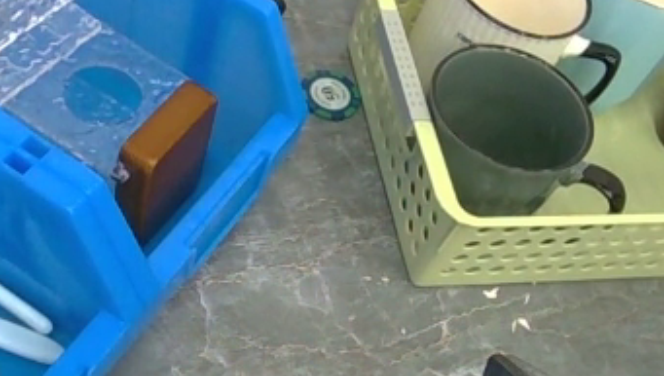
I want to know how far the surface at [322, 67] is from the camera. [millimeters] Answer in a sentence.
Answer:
The surface at [322, 67] has a depth from the camera of 570mm.
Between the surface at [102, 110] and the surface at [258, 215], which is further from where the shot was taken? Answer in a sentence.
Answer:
Comparing the surface at [258, 215] with the surface at [102, 110], the object at greater depth is the surface at [258, 215].
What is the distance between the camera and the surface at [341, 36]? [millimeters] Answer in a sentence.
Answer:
The surface at [341, 36] sits 591mm from the camera.
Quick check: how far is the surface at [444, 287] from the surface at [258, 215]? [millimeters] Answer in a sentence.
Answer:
Taking depth into account, the surface at [444, 287] and the surface at [258, 215] are 116mm apart.
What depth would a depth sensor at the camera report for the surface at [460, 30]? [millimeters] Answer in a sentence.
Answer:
The depth at the surface at [460, 30] is 498mm.
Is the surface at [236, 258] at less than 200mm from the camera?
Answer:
no
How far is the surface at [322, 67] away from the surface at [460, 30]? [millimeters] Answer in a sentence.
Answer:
The distance separating the surface at [322, 67] and the surface at [460, 30] is roughly 107mm.
